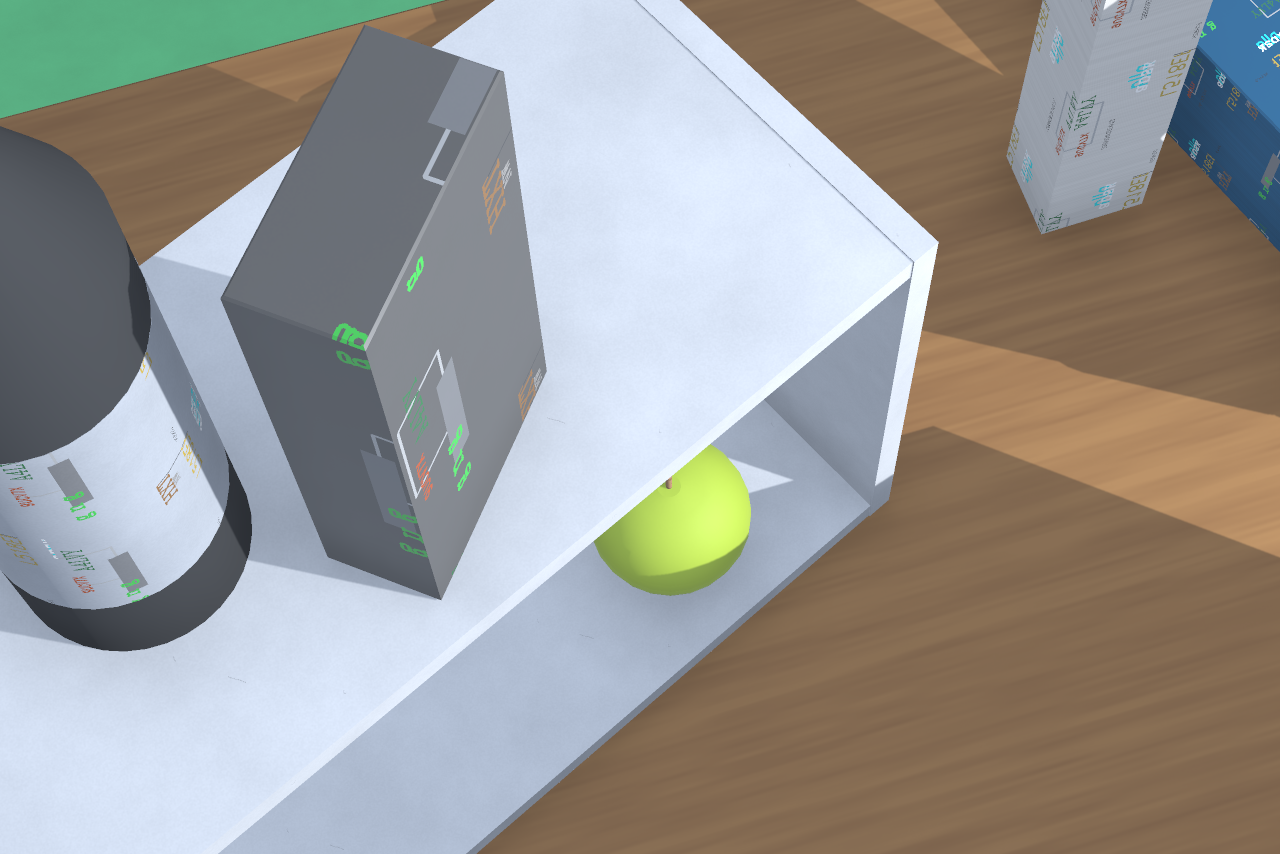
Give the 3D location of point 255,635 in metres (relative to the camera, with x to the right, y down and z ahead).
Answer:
(-0.119, 0.065, 0.736)

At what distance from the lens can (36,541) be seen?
2.123 ft

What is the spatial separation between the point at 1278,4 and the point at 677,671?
1.243 feet

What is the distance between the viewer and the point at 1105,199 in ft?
3.38

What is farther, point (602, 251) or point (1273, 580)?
point (1273, 580)

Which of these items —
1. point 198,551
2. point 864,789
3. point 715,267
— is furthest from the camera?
point 864,789

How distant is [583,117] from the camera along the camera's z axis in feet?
2.65

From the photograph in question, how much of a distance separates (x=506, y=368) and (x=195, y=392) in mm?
96

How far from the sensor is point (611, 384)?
76.7 centimetres

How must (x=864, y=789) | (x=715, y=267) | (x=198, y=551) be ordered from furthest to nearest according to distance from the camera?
(x=864, y=789) > (x=715, y=267) > (x=198, y=551)

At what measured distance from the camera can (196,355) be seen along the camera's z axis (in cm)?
77.5

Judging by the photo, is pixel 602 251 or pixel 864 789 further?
pixel 864 789

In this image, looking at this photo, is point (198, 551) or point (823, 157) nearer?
point (198, 551)

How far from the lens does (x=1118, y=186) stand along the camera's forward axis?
1023 millimetres

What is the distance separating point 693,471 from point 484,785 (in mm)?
150

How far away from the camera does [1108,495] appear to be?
99.3cm

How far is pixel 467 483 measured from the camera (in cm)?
71.8

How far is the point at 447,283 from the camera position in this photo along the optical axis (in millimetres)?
621

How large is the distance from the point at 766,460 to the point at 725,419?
23.0cm

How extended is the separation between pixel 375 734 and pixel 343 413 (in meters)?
0.35

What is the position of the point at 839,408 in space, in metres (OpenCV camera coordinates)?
(0.078, -0.007, 0.934)

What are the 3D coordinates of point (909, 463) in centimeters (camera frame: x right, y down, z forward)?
(11.4, 1.5, 100.1)

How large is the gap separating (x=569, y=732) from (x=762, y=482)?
0.436 ft
